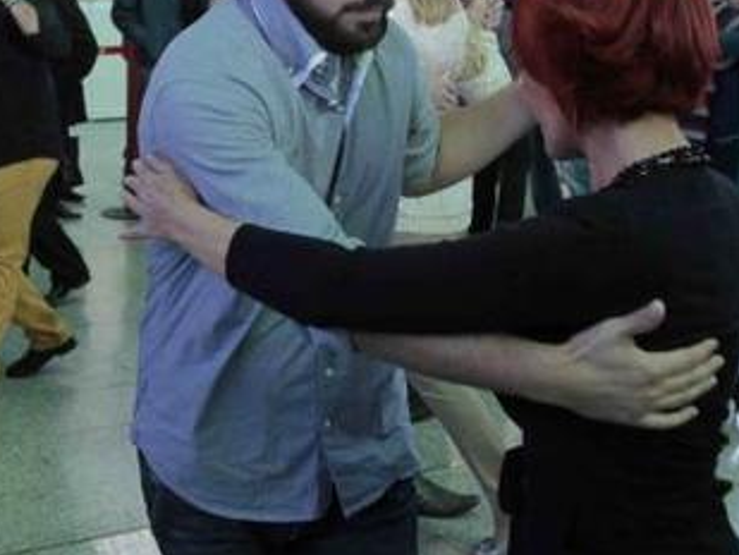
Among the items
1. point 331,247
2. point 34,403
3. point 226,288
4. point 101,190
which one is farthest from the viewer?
point 101,190

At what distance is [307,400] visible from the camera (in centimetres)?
214

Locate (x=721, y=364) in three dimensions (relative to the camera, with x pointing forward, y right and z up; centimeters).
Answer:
(169, 37, -9)

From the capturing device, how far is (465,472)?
5089 mm

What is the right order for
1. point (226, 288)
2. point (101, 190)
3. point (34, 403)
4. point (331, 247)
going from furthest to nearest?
point (101, 190) → point (34, 403) → point (226, 288) → point (331, 247)

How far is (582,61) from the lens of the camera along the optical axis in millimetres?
1696

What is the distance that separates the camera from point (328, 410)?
2143mm

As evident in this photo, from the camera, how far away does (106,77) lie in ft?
43.8

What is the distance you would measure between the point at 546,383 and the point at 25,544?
9.82ft

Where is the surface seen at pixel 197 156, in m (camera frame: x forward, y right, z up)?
(1.94, -0.20, 0.14)

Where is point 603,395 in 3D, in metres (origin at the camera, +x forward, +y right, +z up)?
(1.60, 0.24, -0.12)

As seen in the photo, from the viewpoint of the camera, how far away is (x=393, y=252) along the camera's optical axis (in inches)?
67.3

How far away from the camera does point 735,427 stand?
5444mm

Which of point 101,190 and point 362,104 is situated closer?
point 362,104

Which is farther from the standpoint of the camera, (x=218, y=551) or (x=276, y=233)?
(x=218, y=551)

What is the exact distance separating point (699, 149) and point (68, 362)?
4749mm

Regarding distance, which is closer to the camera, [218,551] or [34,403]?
[218,551]

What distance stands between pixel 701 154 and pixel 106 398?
13.9ft

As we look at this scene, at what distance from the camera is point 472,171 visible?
2.45 meters

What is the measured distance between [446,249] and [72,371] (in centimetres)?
461

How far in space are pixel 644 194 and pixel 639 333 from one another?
0.16m

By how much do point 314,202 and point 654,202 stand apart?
17.0 inches

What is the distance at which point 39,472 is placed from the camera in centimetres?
494
